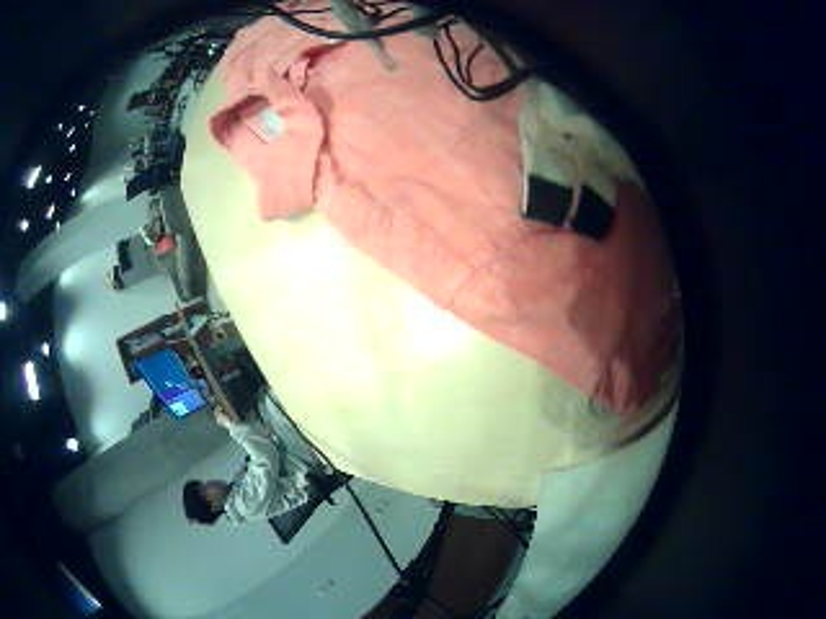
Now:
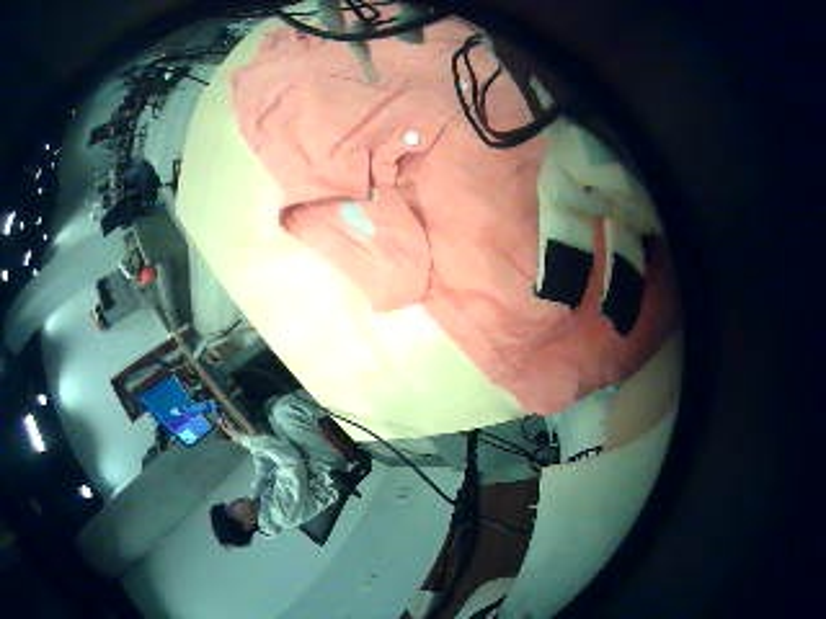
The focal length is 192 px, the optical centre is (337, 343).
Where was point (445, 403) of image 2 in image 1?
[423, 469]
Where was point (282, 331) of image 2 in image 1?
[253, 330]
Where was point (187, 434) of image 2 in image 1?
[178, 406]
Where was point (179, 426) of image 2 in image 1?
[172, 398]
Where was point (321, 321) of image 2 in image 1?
[286, 329]
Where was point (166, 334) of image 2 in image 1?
[176, 304]
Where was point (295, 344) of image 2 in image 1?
[264, 348]
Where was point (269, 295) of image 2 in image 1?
[241, 286]
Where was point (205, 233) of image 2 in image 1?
[197, 208]
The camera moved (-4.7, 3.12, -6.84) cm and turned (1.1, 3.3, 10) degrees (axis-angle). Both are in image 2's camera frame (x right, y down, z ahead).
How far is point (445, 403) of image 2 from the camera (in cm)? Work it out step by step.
Same point in image 1: (423, 469)
Lens distortion: too large to triangulate
Estimated depth ≈ 22.8 cm
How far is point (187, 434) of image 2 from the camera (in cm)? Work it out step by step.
Same point in image 1: (178, 406)
Lens distortion: too large to triangulate
Estimated depth ≈ 140.0 cm
